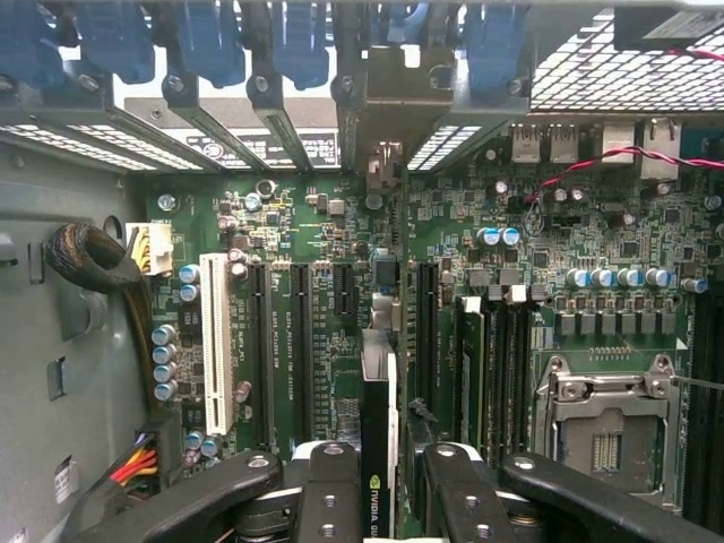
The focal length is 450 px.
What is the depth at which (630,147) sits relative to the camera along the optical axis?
0.588 feet

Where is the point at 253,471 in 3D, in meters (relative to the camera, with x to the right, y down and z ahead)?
(-0.022, 0.041, 0.093)

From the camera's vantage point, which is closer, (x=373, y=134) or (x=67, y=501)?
(x=373, y=134)

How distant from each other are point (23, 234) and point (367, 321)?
14.2 cm

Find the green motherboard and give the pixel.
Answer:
(318, 226)

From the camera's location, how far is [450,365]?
0.224 metres

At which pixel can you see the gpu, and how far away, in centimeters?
(379, 390), 12.2 centimeters

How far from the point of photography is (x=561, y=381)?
0.734 feet

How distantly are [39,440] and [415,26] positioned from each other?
17.4 cm

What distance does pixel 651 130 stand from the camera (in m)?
0.189

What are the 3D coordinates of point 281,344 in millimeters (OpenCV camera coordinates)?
(-40, 34, 221)

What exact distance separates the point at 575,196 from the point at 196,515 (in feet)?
0.662

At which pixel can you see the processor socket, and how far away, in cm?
(605, 430), 22.8 cm

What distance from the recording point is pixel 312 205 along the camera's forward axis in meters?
0.217

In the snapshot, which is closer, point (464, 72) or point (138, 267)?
point (464, 72)

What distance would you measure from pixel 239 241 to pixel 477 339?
12.3 centimetres

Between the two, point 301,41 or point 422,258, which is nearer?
point 301,41

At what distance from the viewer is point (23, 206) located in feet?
0.471

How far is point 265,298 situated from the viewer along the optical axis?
218 millimetres

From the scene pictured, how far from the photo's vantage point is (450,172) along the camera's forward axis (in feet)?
0.711
